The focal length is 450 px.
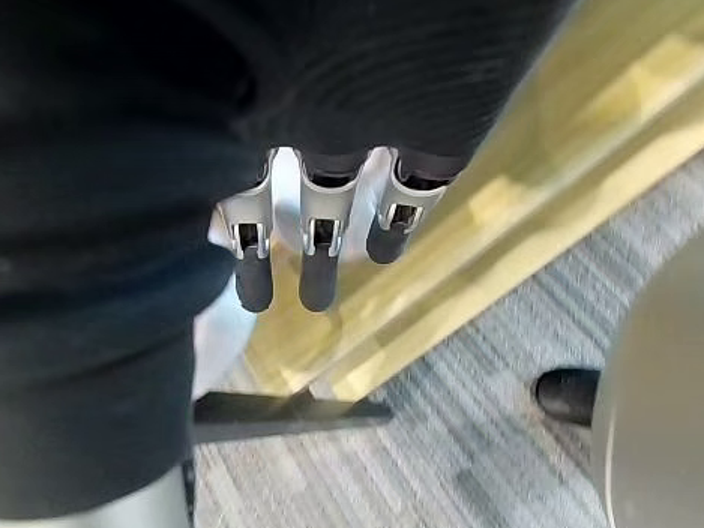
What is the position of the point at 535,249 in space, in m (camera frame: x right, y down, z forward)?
(0.193, -0.013, 0.521)

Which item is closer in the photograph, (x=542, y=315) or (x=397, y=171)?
(x=397, y=171)

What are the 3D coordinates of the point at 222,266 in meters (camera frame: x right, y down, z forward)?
(-0.018, 0.000, 0.063)

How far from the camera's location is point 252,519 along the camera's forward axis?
0.619m

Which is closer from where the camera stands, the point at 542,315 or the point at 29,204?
the point at 29,204

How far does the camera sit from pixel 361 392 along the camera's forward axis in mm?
540

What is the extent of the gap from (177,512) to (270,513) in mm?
649

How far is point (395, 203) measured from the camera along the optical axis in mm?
142

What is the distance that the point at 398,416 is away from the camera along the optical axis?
0.608 m

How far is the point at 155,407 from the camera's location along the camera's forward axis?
0.177ft

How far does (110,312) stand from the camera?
47mm

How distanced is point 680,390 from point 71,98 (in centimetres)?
20.4

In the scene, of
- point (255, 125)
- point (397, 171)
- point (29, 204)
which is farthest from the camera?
point (397, 171)

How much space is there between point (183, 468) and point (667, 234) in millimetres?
643

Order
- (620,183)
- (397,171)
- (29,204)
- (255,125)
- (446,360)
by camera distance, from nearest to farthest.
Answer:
(29,204) < (255,125) < (397,171) < (620,183) < (446,360)

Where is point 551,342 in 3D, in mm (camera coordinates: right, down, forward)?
(241, 98, 583)

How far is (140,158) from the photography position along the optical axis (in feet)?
0.152

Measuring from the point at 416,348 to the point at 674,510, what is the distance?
0.372 metres

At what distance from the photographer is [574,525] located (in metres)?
0.526

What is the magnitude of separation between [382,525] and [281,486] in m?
0.151

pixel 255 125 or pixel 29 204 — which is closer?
pixel 29 204

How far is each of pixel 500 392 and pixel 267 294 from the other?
19.41 inches

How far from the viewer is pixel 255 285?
0.525 feet
